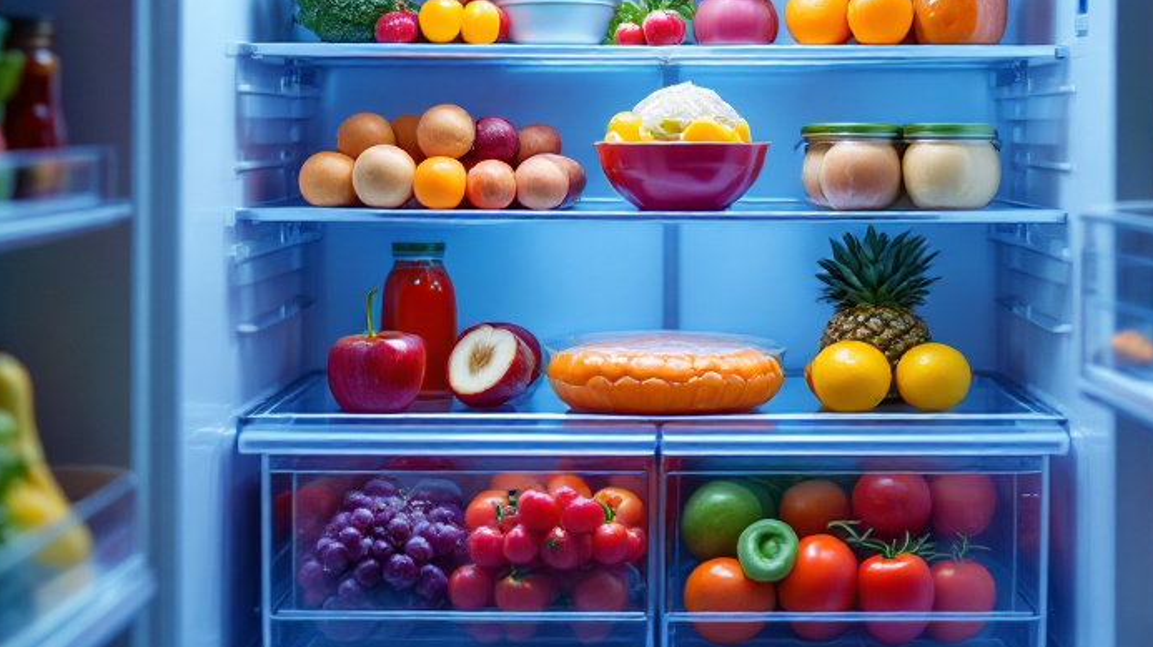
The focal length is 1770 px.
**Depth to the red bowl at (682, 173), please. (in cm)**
166.0 cm

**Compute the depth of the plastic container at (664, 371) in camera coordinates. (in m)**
1.626 m

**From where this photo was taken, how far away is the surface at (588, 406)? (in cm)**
162.7 cm

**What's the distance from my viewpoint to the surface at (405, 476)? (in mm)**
1589 mm

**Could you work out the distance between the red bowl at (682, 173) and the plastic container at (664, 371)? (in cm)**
18.6 cm

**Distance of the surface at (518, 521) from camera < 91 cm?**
no

